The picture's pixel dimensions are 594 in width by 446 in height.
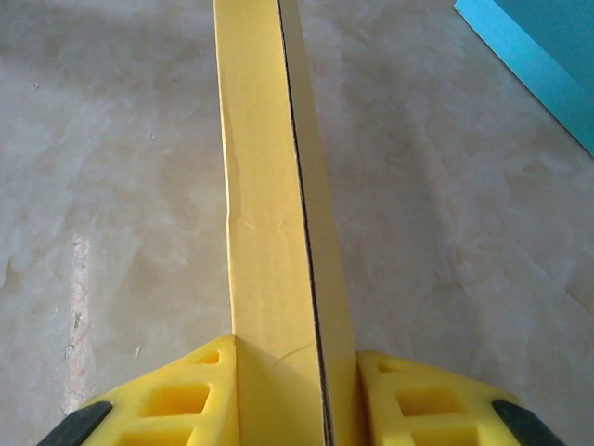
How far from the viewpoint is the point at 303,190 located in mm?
93

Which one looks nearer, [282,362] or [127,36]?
[282,362]

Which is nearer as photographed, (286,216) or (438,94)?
(286,216)

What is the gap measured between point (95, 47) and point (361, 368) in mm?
341

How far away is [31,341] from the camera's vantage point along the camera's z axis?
208mm

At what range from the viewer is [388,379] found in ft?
0.24

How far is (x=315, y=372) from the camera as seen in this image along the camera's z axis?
0.250 feet

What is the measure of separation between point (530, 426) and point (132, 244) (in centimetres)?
23.2

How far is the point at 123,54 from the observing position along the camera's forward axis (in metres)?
0.30

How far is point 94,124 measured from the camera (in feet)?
0.89

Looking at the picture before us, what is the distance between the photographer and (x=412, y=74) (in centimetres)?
31.7

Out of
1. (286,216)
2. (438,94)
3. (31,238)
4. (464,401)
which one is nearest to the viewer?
(464,401)

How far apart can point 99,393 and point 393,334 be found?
17.3 cm

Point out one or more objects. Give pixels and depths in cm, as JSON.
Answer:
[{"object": "box", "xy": [269, 204], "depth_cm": 9.3}]

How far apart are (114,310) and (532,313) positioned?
0.871 feet

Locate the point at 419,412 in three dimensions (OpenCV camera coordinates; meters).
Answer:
(0.023, 0.035, 0.069)

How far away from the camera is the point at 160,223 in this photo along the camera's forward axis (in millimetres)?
244

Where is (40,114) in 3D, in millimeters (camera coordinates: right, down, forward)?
(-193, -84, 272)
